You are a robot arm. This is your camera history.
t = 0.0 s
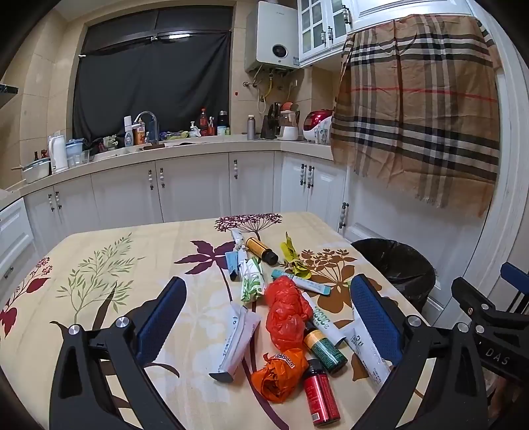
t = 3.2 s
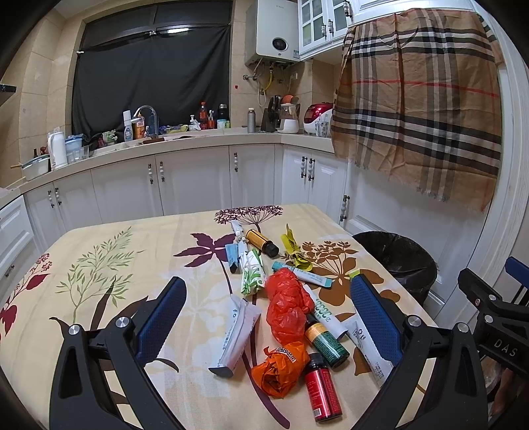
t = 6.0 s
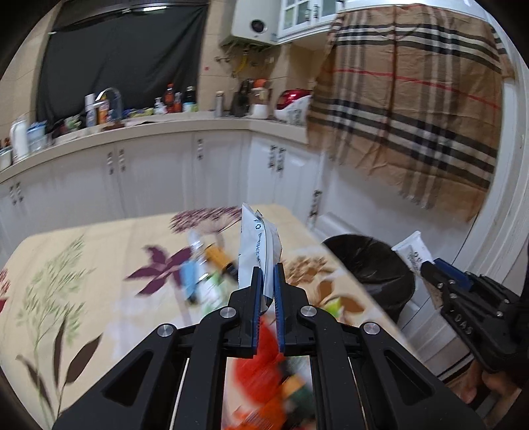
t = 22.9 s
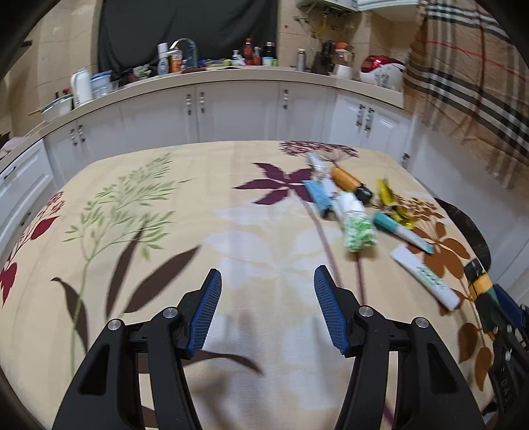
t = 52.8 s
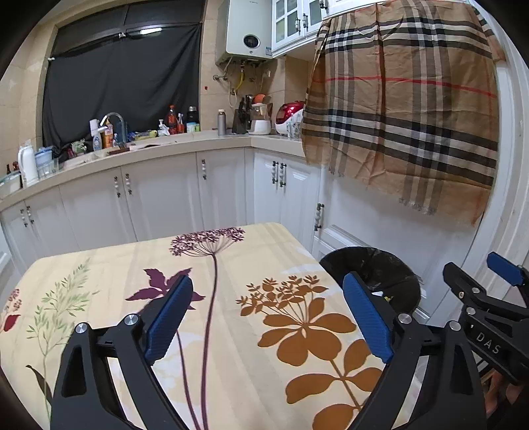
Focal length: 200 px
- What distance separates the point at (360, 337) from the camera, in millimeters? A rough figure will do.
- 212 millimetres
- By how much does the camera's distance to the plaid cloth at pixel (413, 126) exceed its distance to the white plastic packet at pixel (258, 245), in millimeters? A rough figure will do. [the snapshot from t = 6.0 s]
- 221 millimetres
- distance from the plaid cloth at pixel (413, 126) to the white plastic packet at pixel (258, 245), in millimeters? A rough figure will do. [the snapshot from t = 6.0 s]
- 491 millimetres
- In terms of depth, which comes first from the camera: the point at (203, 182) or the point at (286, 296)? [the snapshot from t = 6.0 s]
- the point at (286, 296)
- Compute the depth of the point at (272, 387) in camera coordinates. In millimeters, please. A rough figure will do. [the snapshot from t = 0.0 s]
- 130 millimetres
